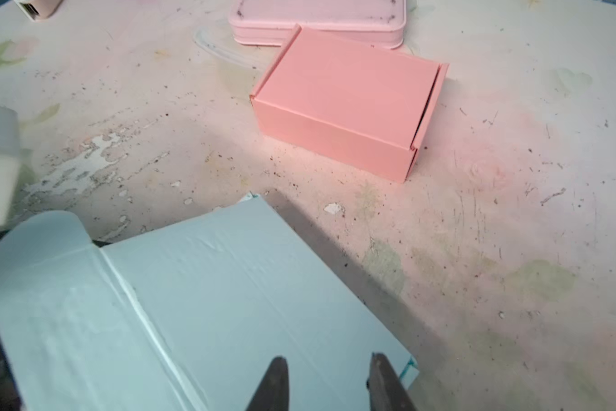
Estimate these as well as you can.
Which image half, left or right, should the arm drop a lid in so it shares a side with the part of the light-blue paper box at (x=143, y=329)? left
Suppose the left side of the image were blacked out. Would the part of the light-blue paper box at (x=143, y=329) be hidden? yes
